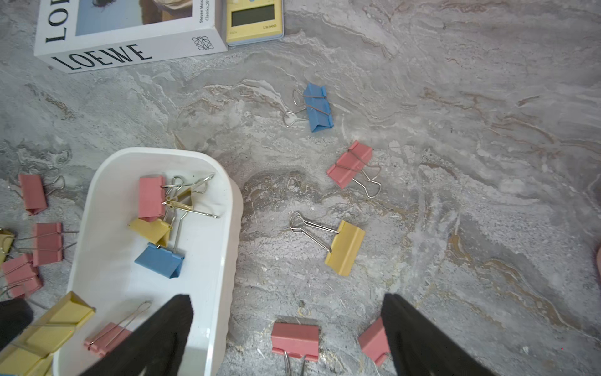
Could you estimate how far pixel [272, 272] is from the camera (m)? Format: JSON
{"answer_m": 0.250}
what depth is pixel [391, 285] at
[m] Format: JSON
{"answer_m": 0.231}
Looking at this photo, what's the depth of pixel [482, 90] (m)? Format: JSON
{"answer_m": 0.244}
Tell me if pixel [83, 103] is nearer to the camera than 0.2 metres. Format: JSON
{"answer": false}
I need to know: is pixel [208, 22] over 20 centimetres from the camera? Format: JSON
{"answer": true}
